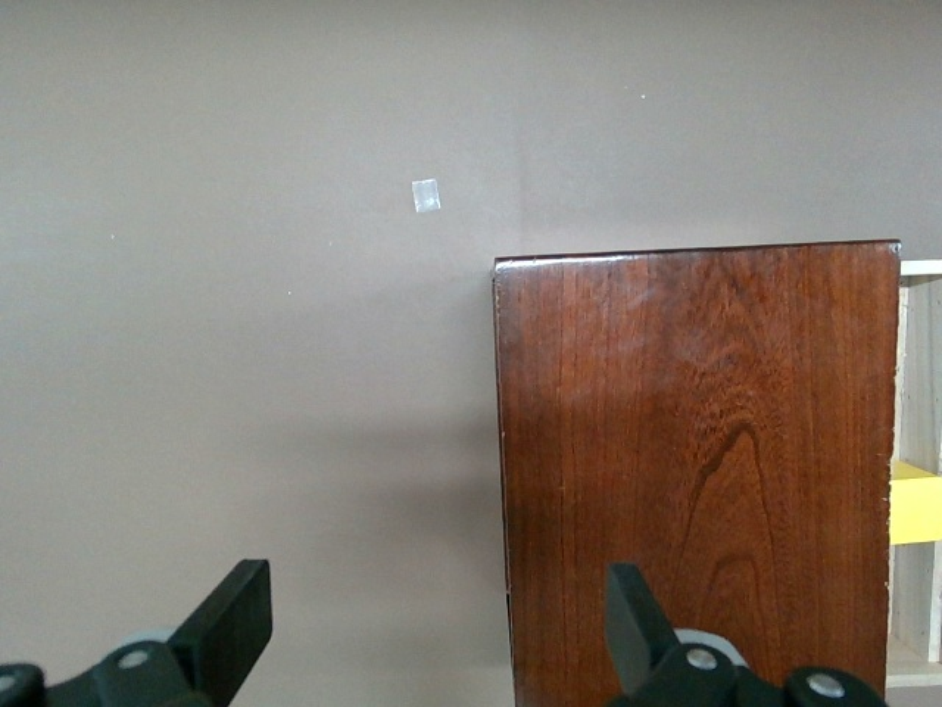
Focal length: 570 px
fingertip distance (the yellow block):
41.5 centimetres
